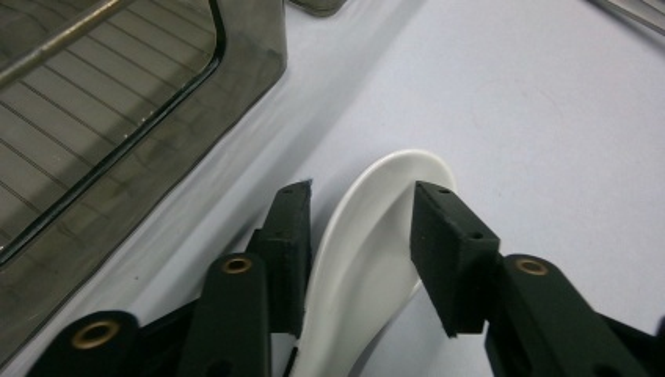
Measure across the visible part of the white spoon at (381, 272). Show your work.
Actual size ≈ 3.0 cm
Opposite edges: (318, 249), (418, 286)
Size in pixels = √((418 − 318)² + (286 − 249)²) = 107 px
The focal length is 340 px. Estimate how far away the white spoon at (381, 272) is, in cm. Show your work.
Distance from the camera = focal length × actual size ÷ size in pixels = 340 × 3.0 ÷ 107 = 9.5 cm
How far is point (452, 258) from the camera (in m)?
0.072
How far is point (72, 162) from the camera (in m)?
0.119
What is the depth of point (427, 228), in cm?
8.6
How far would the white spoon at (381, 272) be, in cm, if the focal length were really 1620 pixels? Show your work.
Distance from the camera = focal length × actual size ÷ size in pixels = 1620 × 3.0 ÷ 107 = 45.4 cm
